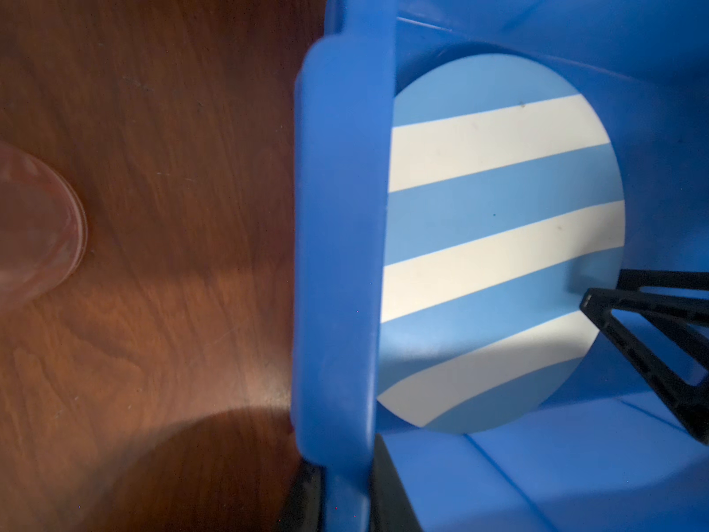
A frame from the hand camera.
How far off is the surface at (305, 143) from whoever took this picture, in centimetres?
6.4

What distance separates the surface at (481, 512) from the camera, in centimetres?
13.5

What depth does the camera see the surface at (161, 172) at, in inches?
5.4

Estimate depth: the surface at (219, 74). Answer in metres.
0.139

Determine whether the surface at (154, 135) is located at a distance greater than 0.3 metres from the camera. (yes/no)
No.

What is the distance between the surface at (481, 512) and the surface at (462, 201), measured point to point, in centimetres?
14.3

